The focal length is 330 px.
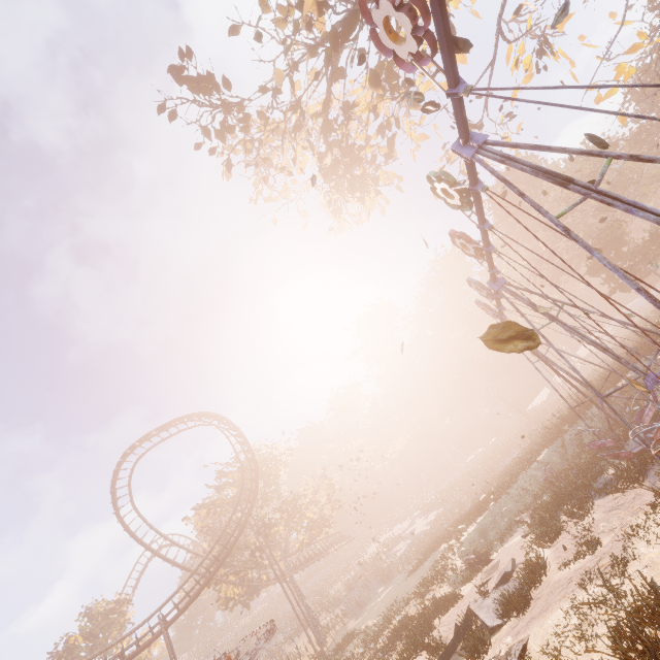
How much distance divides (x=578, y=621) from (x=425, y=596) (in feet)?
46.7

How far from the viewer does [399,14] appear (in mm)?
3898

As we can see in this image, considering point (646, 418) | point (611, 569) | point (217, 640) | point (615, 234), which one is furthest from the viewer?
point (217, 640)

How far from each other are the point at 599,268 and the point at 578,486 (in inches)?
1060

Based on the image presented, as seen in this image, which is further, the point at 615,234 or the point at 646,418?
the point at 615,234

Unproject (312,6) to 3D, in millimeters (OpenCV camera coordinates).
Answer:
(-554, -10524, 10742)

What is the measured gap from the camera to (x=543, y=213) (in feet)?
14.4

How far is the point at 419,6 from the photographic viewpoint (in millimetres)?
3643

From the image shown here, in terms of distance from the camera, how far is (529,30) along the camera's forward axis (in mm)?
15930

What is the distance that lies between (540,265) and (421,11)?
51140 millimetres

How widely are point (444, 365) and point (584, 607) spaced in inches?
2328

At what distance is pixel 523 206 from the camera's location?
48219 millimetres

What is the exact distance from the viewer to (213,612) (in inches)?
2410

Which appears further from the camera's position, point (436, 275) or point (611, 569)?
point (436, 275)

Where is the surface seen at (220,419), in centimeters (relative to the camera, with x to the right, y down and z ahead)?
(-1042, 846, 3130)

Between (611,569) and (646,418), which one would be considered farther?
(646,418)

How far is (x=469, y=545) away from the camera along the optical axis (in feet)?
58.5

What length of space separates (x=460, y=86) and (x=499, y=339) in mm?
3913

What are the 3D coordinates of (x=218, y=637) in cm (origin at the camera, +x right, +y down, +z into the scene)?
(-2238, 6157, 6600)

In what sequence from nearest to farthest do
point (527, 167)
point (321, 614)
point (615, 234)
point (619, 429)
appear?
point (527, 167), point (619, 429), point (615, 234), point (321, 614)

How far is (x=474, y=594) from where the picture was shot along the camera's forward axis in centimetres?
1284

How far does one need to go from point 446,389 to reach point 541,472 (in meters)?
43.7

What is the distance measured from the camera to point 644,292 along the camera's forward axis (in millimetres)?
3680
